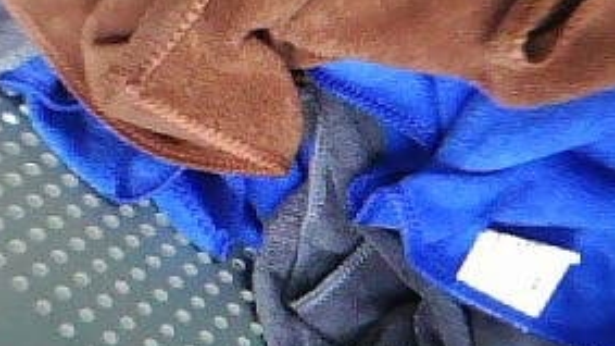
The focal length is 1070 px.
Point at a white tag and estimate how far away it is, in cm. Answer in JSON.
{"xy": [516, 273], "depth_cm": 32.2}
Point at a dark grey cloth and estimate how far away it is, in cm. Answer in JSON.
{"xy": [364, 329], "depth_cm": 36.5}
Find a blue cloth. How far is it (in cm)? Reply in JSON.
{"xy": [613, 179], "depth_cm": 30.4}
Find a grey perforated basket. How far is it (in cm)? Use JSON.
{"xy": [72, 329], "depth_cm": 32.4}
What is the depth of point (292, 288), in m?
0.376
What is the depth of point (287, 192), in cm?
37.8
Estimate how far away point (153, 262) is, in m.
0.369
